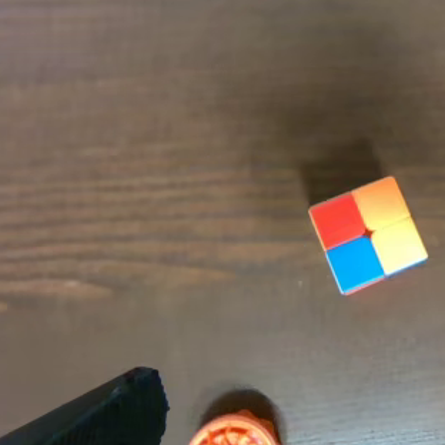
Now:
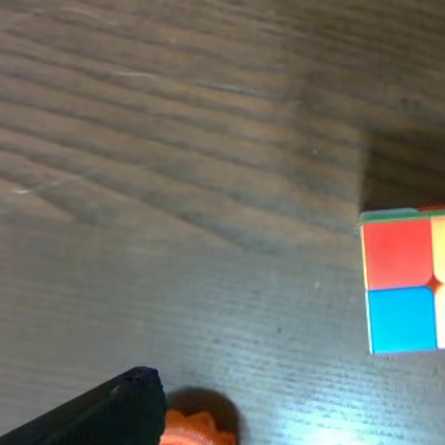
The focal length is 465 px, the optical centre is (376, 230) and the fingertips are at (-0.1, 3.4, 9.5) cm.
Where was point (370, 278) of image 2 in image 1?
[325, 242]
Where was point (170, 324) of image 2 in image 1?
[201, 345]
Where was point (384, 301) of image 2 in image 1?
[339, 254]
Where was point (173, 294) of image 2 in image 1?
[198, 322]
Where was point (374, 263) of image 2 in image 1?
[325, 232]
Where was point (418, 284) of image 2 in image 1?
[358, 236]
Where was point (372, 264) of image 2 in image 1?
[324, 233]
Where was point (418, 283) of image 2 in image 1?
[358, 235]
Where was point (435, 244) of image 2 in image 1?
[360, 207]
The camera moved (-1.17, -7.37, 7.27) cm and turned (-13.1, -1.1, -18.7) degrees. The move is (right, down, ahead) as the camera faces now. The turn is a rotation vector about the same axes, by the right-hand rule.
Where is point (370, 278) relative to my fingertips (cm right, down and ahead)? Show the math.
In image 1: (325, 242)
Lens distortion: small
Corrected for the turn = (325, 242) rotated by (13.1, 1.1, 18.7) degrees = (349, 120)
Shift in y = 120 - 278 = -158 px
Pixels from centre = 120 - 230 = -110 px
Depth = (focal length * move down - pixels from centre * move ahead) / shift = (465 * (-7.37) - (-110) * 7.27) / (-158) = (-3427.05 - (-799.7)) / (-158) = -2627.35 / (-158) = 16.6 cm
Right of the camera = (x - centre x) * depth / focal length = (370 - 376) * 16.6 / 465 = -0.2 cm
Down from the camera = (y - centre y) * depth / focal length = (278 - 230) * 16.6 / 465 = 1.7 cm
Offset = (right, down, depth) - fingertips = (-0.2, 1.7, 16.6) - (-0.1, 3.4, 9.5) = (-0.1, -1.7, 7.1) cm
Between the fingers? no
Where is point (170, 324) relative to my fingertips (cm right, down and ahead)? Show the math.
In image 1: (201, 345)
Lens distortion: small
Corrected for the turn = (201, 345) rotated by (13.1, 1.1, 18.7) degrees = (204, 179)
Shift in y = 179 - 324 = -145 px
Pixels from centre = 179 - 230 = -51 px
Depth = (focal length * move down - pixels from centre * move ahead) / shift = (465 * (-7.37) - (-51) * 7.27) / (-145) = (-3427.05 - (-370.77)) / (-145) = -3056.28 / (-145) = 21.1 cm
Right of the camera = (x - centre x) * depth / focal length = (170 - 376) * 21.1 / 465 = -9.3 cm
Down from the camera = (y - centre y) * depth / focal length = (324 - 230) * 21.1 / 465 = 4.3 cm
Offset = (right, down, depth) - fingertips = (-9.3, 4.3, 21.1) - (-0.1, 3.4, 9.5) = (-9.2, 0.9, 11.6) cm
Between the fingers? no
